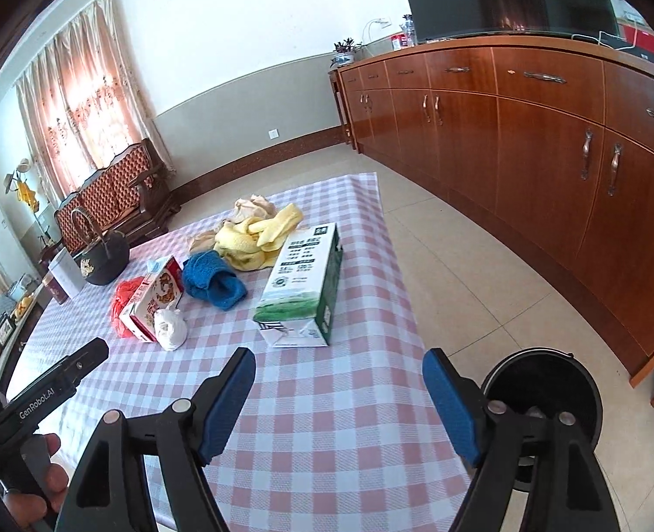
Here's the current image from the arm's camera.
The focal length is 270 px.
pixel column 284, row 496 observed depth (metres): 0.119
pixel column 329, row 52 distance from viewpoint (metres): 1.945
depth of pixel column 287, row 148 (metres): 2.463
pixel column 402, row 391 or pixel column 404, row 95 in front: pixel column 402, row 391
pixel column 354, row 387 z-depth (metres): 0.171
